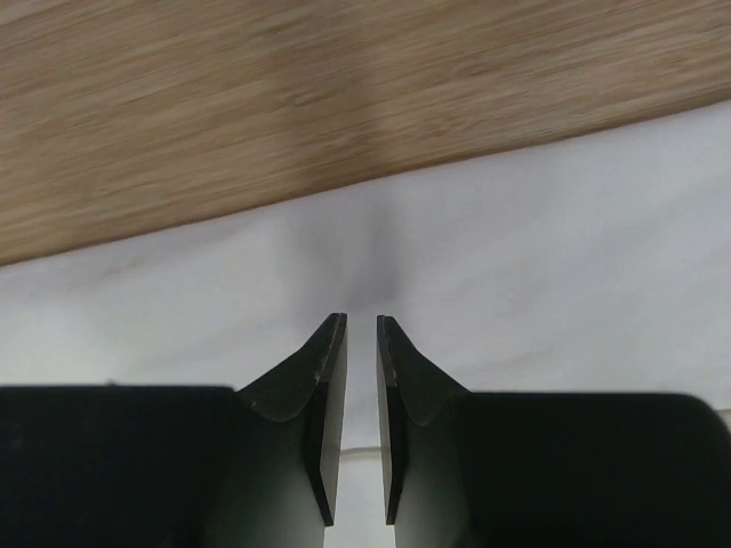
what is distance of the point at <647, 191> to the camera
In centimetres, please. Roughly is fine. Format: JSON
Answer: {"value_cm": 14}
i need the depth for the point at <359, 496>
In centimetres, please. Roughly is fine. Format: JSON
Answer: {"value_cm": 20}
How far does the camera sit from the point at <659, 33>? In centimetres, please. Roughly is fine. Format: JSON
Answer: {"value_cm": 13}
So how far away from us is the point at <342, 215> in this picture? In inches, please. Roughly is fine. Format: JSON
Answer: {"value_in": 6}
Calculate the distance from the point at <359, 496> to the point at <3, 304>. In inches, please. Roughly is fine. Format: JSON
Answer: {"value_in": 7}
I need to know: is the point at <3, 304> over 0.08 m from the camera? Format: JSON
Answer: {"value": true}
